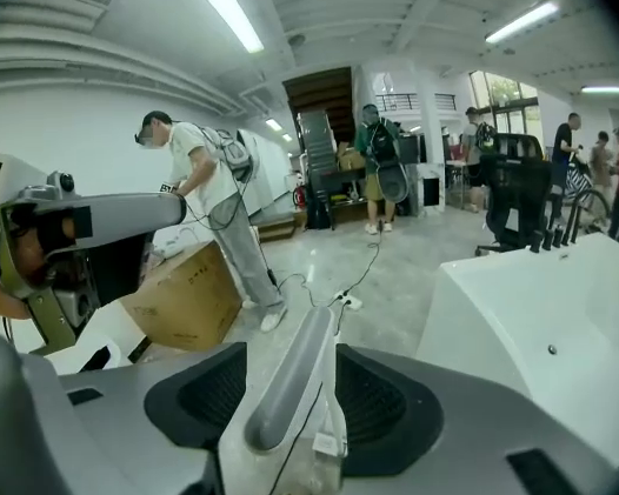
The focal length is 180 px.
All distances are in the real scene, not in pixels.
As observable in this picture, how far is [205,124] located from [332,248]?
2795 mm

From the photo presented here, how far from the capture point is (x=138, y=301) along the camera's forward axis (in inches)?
31.44

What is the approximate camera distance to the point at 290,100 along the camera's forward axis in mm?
2898

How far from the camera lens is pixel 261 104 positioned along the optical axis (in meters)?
2.804

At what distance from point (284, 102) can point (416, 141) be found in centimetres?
270.9

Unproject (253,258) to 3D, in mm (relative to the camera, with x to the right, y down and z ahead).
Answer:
(-353, 66, 1085)

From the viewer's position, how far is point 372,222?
233.3 centimetres

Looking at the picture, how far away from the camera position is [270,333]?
42.77 inches

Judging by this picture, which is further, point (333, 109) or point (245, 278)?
point (333, 109)

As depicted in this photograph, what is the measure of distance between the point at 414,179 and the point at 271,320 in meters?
2.686

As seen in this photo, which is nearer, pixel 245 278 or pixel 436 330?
pixel 436 330

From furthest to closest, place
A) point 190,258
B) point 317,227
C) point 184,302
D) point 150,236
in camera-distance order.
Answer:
1. point 317,227
2. point 190,258
3. point 184,302
4. point 150,236

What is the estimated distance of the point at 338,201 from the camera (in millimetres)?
2841

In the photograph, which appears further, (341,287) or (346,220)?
(346,220)

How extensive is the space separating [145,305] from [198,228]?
1131mm

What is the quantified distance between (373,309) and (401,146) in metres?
2.854

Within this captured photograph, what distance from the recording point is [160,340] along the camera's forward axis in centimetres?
95.7

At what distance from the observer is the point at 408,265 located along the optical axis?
1.534 m

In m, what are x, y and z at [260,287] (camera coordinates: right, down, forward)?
(-0.324, 0.268, 1.135)

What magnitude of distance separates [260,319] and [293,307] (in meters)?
0.264

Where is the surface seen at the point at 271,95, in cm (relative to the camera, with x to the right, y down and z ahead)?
(-66.3, -294.8, 281.1)

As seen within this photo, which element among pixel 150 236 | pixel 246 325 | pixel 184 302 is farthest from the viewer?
pixel 246 325

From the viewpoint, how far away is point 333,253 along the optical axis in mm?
2021
